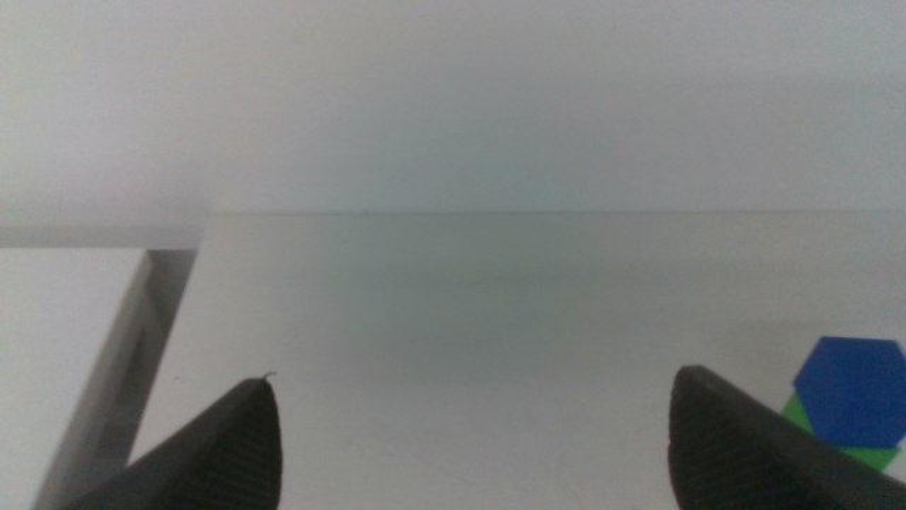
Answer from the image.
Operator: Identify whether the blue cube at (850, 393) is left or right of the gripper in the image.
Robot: right
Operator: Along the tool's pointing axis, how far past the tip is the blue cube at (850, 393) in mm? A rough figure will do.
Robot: 225
